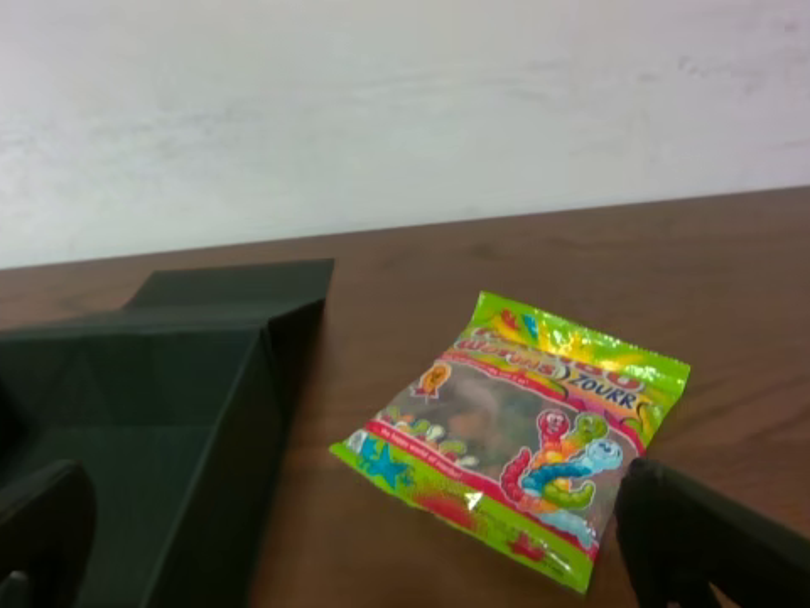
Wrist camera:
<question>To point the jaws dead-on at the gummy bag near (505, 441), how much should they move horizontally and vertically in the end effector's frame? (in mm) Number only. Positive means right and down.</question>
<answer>(82, 116)</answer>
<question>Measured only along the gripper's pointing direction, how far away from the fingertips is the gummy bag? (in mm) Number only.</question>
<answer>161</answer>
